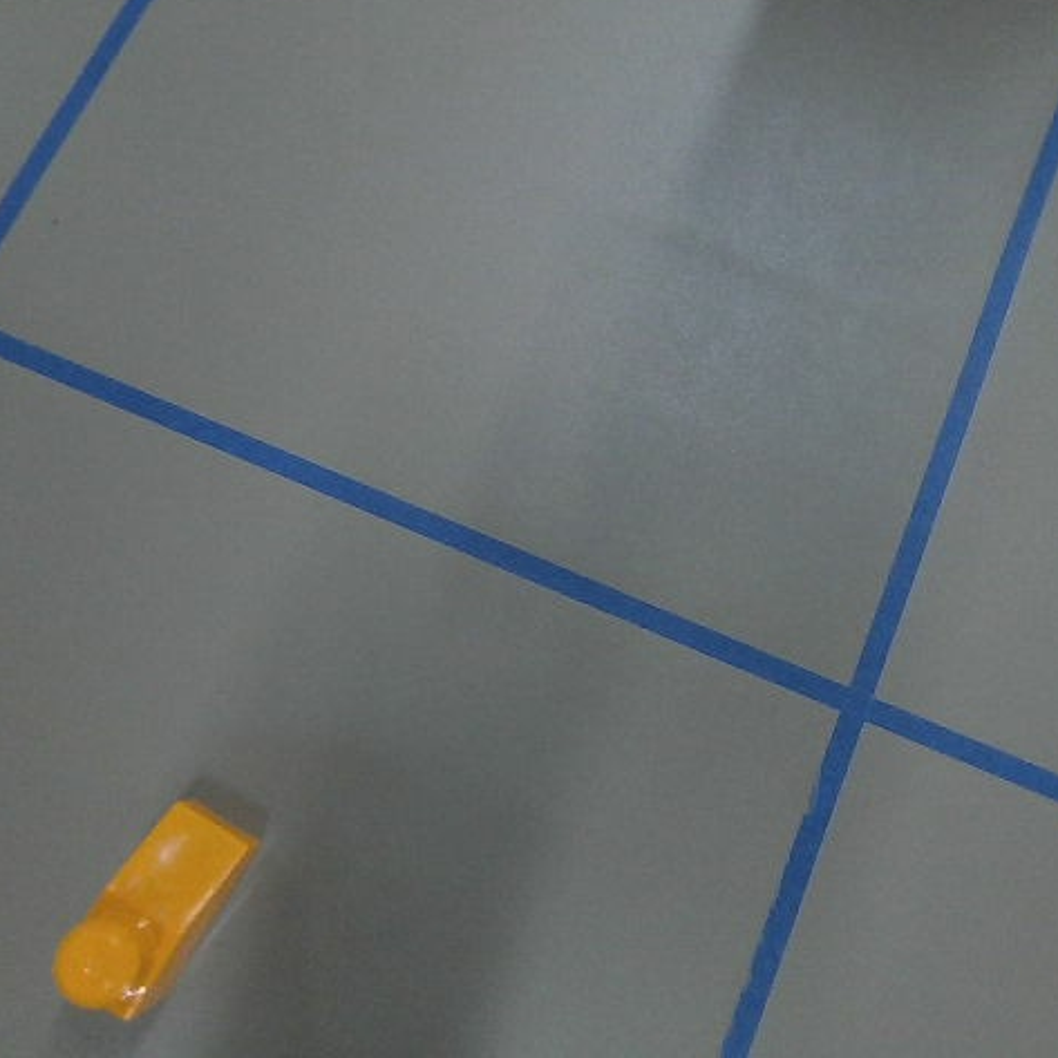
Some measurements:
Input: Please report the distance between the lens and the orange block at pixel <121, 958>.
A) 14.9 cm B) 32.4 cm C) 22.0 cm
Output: B) 32.4 cm
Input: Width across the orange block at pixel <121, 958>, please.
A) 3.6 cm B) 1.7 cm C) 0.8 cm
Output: A) 3.6 cm
